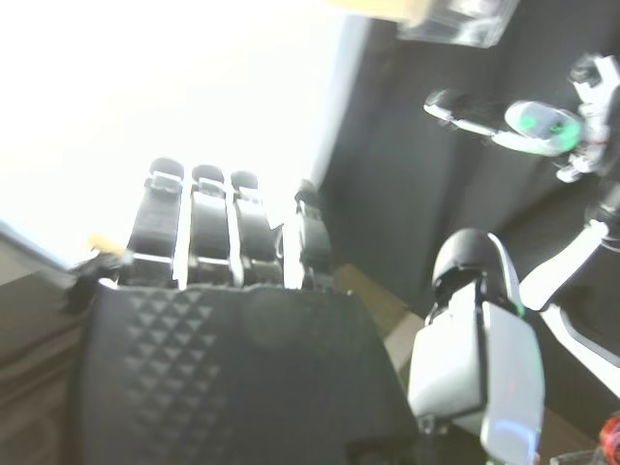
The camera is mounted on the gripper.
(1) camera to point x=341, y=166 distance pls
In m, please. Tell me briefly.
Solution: Estimated at 0.870 meters.
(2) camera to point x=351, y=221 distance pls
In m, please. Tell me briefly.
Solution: Estimated at 0.923 meters.
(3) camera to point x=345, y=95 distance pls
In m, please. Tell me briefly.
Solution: Estimated at 0.732 meters.
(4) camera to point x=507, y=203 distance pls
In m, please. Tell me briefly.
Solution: Estimated at 0.779 meters.
